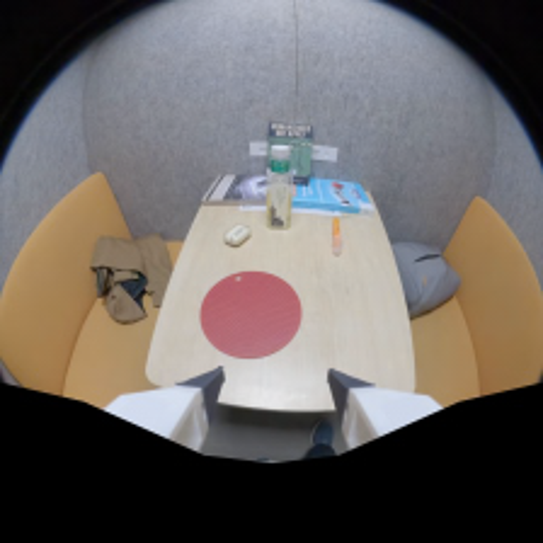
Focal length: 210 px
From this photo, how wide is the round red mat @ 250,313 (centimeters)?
17.1

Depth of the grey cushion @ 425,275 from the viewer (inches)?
22.9

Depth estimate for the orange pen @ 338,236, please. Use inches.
18.5

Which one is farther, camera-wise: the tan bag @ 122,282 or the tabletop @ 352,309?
tan bag

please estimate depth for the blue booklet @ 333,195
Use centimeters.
60.2

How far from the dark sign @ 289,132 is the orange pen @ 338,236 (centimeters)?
37.6

